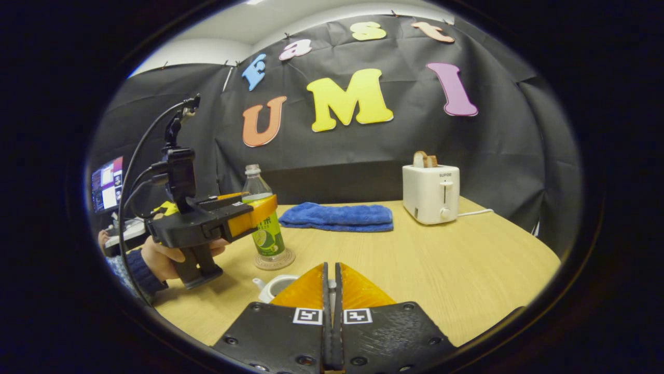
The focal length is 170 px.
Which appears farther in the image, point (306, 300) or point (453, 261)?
point (453, 261)

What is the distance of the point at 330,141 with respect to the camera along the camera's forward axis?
706 mm

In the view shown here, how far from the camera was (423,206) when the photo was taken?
15.40 inches

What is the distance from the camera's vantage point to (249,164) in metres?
0.870

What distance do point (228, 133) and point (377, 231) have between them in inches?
44.50

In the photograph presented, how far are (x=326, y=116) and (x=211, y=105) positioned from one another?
1044 mm

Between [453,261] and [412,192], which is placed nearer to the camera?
[453,261]

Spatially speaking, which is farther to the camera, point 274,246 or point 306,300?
point 274,246

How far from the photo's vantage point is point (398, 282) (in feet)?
0.681

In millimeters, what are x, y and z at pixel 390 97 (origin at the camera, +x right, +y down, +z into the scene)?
(240, -448, 571)

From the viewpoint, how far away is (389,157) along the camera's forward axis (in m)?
0.623

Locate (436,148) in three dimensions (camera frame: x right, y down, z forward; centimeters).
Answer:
(39.8, -18.7, 54.3)

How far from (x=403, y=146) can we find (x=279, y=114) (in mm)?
669

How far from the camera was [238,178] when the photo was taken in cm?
93.3

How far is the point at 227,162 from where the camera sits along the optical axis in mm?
947

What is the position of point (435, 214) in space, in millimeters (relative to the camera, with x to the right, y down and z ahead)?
(264, 70, 373)

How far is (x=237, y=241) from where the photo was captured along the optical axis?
1.284ft

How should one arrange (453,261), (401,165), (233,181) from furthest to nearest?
(233,181), (401,165), (453,261)

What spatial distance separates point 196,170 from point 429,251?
4.261ft

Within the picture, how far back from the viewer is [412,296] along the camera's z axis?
16.8cm

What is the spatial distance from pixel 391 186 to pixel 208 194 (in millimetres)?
1131

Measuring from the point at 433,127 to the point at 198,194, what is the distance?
1384 mm

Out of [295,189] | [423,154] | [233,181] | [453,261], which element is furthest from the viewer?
[233,181]
